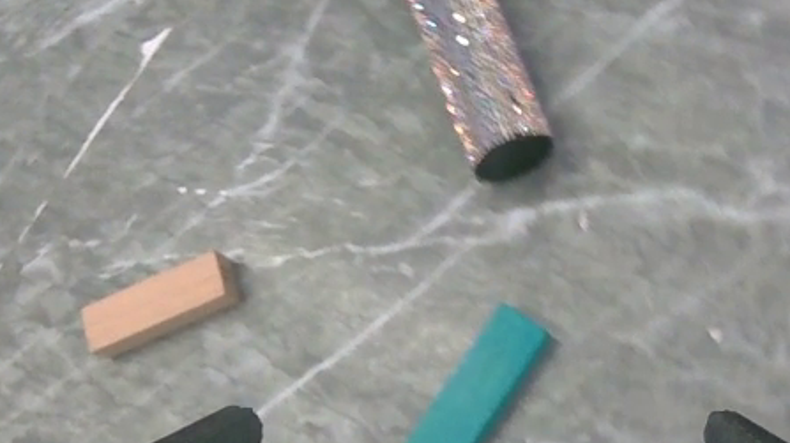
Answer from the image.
Question: If the image were spun half a turn in its own plane, would the tan wooden block near (188, 292) lie to the left or right of the glittery tube?
[A] right
[B] left
Answer: [A] right

Question: If the glittery tube started tipping sideways toward the tan wooden block near (188, 292), which side of the glittery tube, left or right as the camera sees it, would need a brace?
[A] right
[B] left
Answer: [B] left

Question: If fog creeps into the image from the top edge, which of the tan wooden block near (188, 292) or the glittery tube is swallowed first?
[A] the glittery tube
[B] the tan wooden block
Answer: [A] the glittery tube

